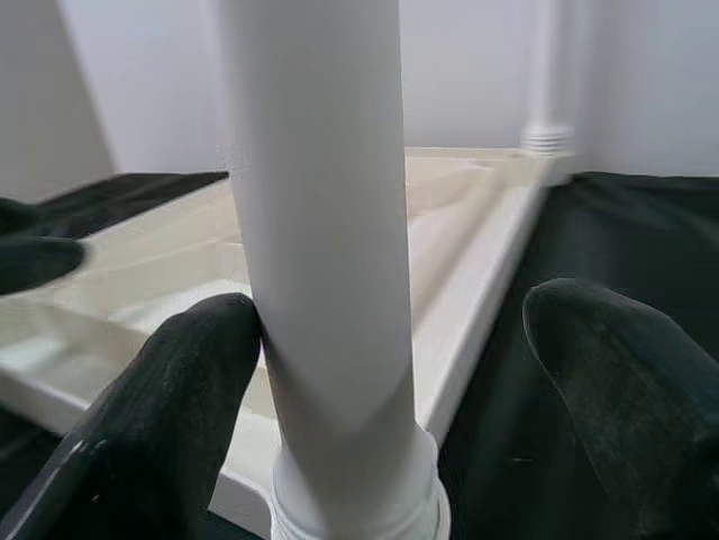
> From the camera, how far is the surface at (x=390, y=158)? A rough figure will do. Use a full sentence.
The distance from the camera to the surface at (x=390, y=158) is 80 millimetres.
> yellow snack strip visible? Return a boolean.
False
> Depth reading at the leg at (x=327, y=225)? A rough figure will do. Use a full sentence. Not visible? Then just say none.
The distance between the lens and the leg at (x=327, y=225) is 77 millimetres.
